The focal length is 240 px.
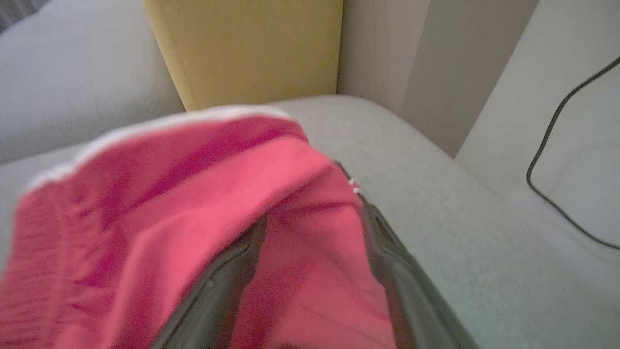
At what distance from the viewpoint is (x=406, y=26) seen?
1.080ft

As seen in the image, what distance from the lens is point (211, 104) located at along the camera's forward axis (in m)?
0.42

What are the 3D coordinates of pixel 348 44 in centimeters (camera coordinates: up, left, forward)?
(27.7, -7.0, 43.9)

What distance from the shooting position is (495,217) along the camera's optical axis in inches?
7.70

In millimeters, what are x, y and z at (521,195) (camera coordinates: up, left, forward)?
(-4, -429, 472)

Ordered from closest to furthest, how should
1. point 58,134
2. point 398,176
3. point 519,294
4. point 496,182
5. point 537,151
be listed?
point 519,294
point 398,176
point 58,134
point 537,151
point 496,182

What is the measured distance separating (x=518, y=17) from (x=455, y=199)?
1.264 feet

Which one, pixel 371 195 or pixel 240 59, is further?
pixel 240 59

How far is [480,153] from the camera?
528mm

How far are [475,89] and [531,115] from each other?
107mm

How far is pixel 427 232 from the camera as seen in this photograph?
0.18 metres

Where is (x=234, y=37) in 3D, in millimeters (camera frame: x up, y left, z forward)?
(234, 113, 351)

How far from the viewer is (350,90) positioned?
0.48 m

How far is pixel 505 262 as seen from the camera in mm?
168

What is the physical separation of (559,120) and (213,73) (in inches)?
22.64

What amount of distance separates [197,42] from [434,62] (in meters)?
0.35

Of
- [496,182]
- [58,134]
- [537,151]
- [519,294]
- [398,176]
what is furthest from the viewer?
[496,182]

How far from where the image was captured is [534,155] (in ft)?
1.41

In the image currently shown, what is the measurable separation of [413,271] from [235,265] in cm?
5.6

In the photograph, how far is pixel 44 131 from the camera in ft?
1.19

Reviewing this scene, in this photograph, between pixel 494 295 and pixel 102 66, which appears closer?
pixel 494 295

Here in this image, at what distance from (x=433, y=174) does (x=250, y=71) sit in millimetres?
331

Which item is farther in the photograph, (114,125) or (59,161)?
(114,125)
